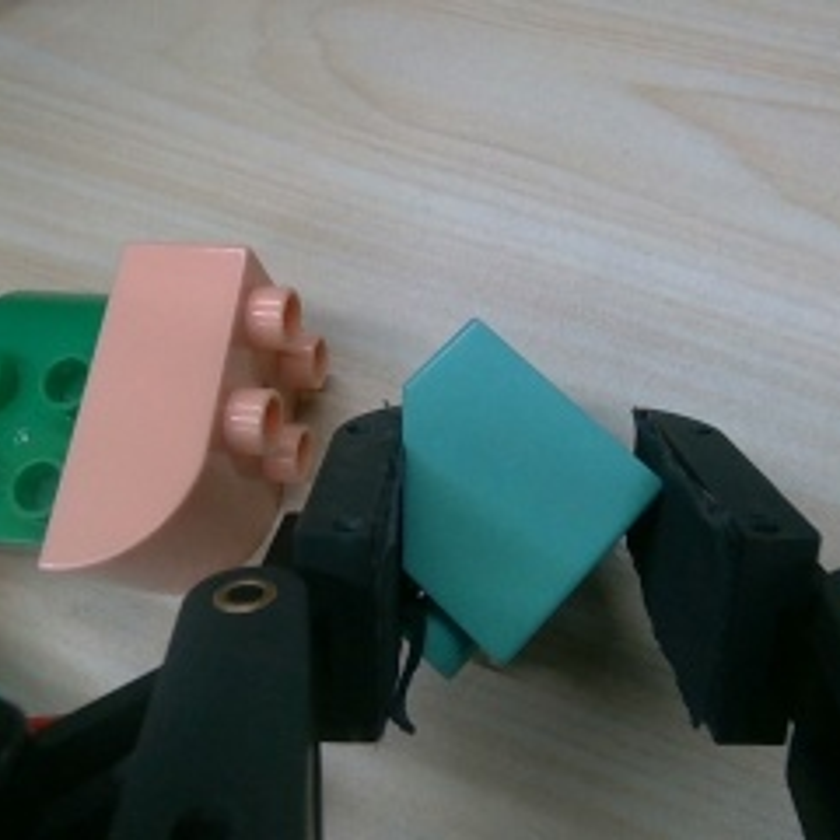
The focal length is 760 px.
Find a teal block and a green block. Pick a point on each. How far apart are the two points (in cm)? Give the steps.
Teal block: pixel (512, 491), depth ≈ 8.9 cm
Green block: pixel (8, 421), depth ≈ 11.5 cm
Offset in the image plane ≈ 7.5 cm
Depth offset = 11.5 − 8.9 = 2.6 cm
Straight-line distance = √(offset in the image plane² + depth offset²) = √(7.5² + 2.6²) = 7.9 cm
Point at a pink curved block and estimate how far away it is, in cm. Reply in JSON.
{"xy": [159, 421], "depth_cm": 10.0}
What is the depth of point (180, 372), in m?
0.102
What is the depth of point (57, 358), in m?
0.114
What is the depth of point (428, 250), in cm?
14.2
